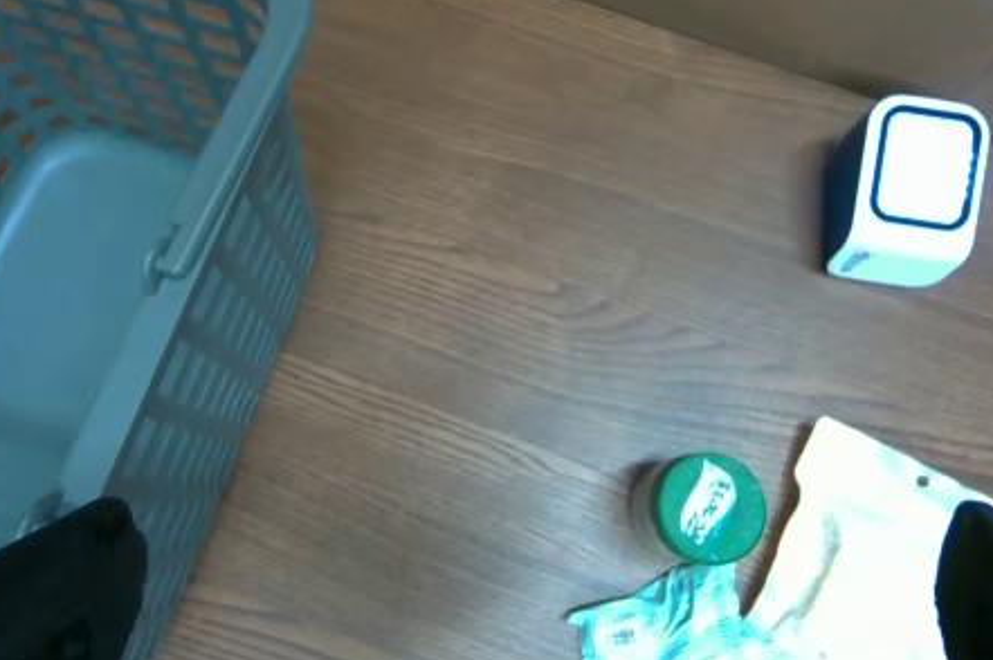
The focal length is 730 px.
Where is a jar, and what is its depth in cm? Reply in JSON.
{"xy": [697, 499], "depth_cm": 43.5}
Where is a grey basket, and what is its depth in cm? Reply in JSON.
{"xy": [52, 241], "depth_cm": 53.0}
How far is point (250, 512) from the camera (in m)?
0.500
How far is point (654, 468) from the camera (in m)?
0.522
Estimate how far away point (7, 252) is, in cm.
52.6
